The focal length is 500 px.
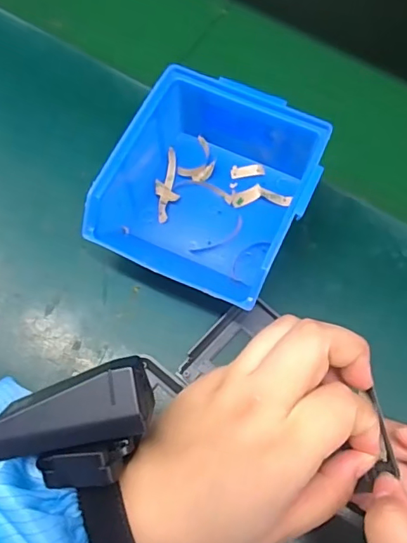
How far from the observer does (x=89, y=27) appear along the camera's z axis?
44.9 centimetres

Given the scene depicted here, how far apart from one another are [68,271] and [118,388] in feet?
0.513

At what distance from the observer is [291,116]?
1.091 feet

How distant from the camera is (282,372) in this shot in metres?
0.219

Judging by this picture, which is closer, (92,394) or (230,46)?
(92,394)

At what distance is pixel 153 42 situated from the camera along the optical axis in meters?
0.441

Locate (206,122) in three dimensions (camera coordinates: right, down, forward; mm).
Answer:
(3, -111, 373)

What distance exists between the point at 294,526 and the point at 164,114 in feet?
0.880

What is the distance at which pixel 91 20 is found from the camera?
452 millimetres

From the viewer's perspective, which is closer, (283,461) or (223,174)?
(283,461)

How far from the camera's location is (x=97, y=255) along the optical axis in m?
0.359

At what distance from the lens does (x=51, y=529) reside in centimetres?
20.8

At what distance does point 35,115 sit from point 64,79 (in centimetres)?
4.3

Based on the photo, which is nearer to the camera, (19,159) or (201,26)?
(19,159)

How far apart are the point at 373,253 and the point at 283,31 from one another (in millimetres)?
245

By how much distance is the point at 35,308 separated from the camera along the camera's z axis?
0.344 m

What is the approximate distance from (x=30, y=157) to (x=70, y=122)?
0.142ft

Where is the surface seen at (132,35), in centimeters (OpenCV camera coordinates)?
(-6.2, -20.8, 44.2)

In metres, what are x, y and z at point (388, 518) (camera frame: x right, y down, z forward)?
(0.078, 0.104, 0.207)

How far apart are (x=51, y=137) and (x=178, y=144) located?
0.099 metres

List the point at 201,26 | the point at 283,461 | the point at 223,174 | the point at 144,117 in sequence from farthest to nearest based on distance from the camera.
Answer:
the point at 201,26
the point at 223,174
the point at 144,117
the point at 283,461

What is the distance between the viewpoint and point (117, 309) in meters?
0.346

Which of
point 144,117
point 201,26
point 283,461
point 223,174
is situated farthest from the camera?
point 201,26
